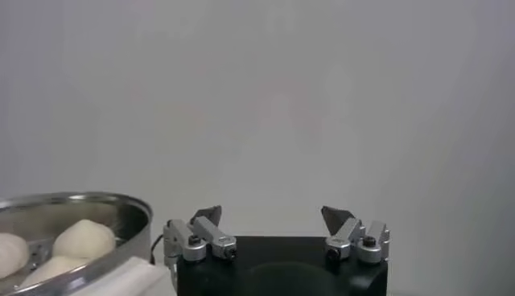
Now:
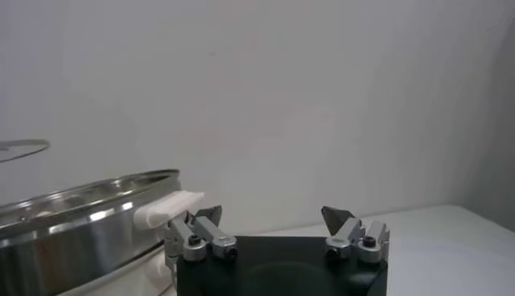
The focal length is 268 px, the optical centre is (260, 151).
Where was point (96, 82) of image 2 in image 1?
[103, 64]
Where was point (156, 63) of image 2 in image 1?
[172, 59]
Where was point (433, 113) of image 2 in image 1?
[483, 201]
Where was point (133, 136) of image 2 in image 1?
[131, 133]
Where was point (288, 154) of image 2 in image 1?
[294, 200]
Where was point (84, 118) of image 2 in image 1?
[84, 100]
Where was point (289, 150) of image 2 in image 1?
[297, 195]
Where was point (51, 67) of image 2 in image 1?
[60, 36]
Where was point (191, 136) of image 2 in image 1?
[191, 149]
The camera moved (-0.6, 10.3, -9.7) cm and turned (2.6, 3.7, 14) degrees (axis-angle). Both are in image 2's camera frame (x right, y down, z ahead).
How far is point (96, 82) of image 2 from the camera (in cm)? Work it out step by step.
Match in image 1: (103, 64)
Lens distortion: small
Without the rotation = (103, 64) rotated by (-2.6, -3.7, -14) degrees = (65, 117)
Shift in y = 117 - 82 = 35 px
Pixels from centre = 117 - 151 = -34 px
Depth = (focal length * move down - pixels from centre * move ahead) / shift = (268 * 10.3 - (-34) * (-9.7)) / 35 = (2760.4 - 329.8) / 35 = 2430.6 / 35 = 69.4 cm
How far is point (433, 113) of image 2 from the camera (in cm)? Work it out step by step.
Match in image 1: (483, 201)
Lens distortion: small
Without the rotation = (483, 201) rotated by (-2.6, -3.7, -14) degrees = (463, 160)
Shift in y = 160 - 113 = 47 px
Pixels from centre = 160 - 151 = 9 px
Depth = (focal length * move down - pixels from centre * move ahead) / shift = (268 * 10.3 - 9 * (-9.7)) / 47 = (2760.4 - (-87.3)) / 47 = 2847.7 / 47 = 60.6 cm
